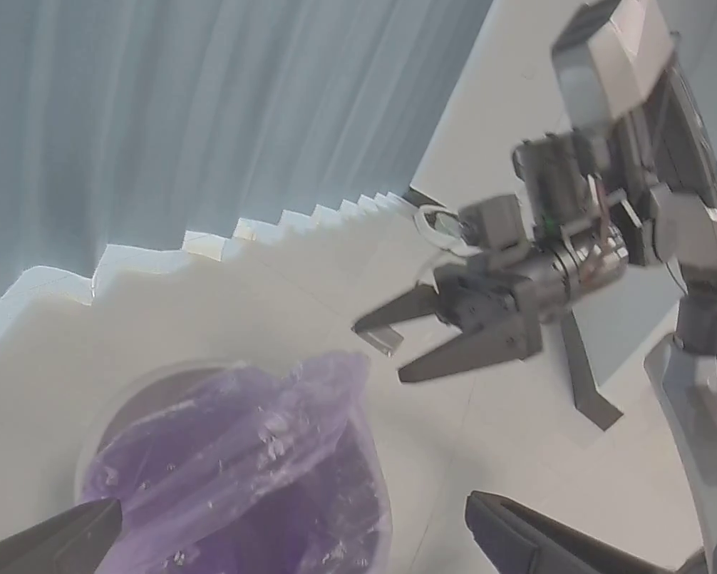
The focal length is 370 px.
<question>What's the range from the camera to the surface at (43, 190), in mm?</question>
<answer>Close to 452 mm.</answer>
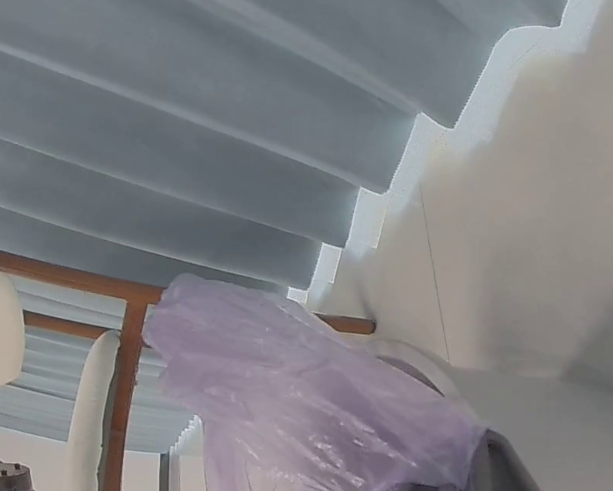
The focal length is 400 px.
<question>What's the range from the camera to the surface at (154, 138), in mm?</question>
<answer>Close to 695 mm.</answer>
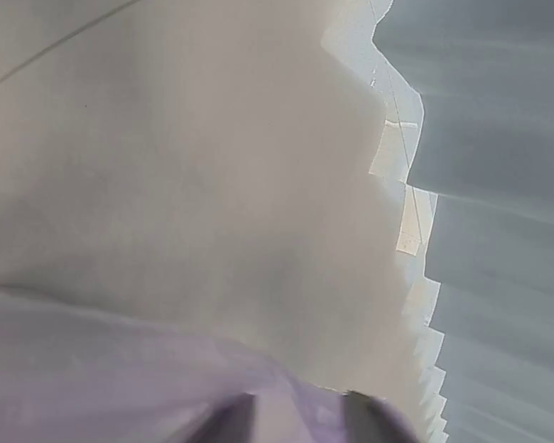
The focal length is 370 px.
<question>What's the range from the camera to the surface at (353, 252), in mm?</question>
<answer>Close to 514 mm.</answer>
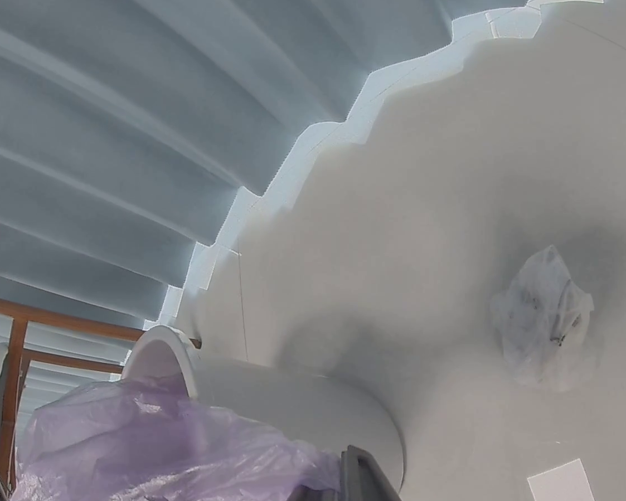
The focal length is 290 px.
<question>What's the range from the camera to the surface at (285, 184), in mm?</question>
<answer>Close to 601 mm.</answer>
